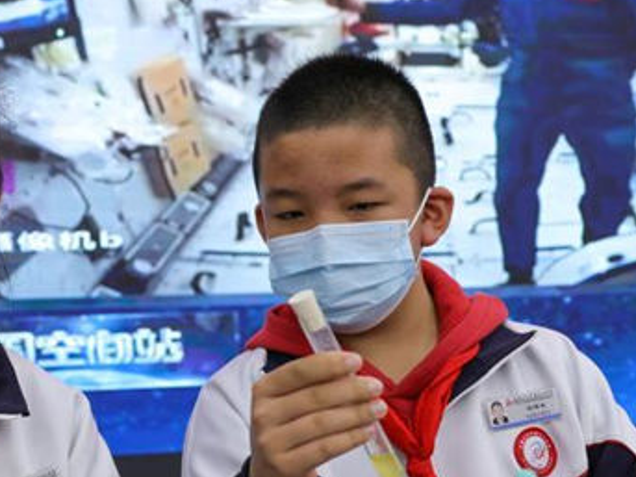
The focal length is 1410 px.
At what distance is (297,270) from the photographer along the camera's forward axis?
1559mm

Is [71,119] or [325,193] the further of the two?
[71,119]

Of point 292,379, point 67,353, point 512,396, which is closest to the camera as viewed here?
point 292,379

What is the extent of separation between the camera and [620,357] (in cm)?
304

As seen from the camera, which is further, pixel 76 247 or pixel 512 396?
pixel 76 247

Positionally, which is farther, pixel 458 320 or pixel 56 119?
pixel 56 119

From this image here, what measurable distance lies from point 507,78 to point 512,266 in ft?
1.27

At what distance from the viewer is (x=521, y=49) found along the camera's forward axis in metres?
2.99

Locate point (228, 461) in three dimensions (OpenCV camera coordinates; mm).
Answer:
(-94, 237, 1491)

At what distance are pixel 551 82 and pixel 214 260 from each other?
0.83m

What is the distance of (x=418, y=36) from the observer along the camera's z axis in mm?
2922

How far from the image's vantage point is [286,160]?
1.59 m

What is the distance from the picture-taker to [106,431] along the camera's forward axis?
2.65 metres

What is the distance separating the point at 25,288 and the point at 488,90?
104cm

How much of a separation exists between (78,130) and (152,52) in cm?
22

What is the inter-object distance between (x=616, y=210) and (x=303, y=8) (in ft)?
2.63

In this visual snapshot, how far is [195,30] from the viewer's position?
276 centimetres

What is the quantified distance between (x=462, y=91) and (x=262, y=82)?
0.43m

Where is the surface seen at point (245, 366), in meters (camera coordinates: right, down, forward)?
(-0.08, 0.14, 1.58)

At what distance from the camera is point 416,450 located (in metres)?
1.46

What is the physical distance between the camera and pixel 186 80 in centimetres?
275

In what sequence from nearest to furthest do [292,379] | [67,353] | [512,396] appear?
[292,379] < [512,396] < [67,353]

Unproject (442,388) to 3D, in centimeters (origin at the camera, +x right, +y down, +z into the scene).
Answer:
(13, 16, 150)
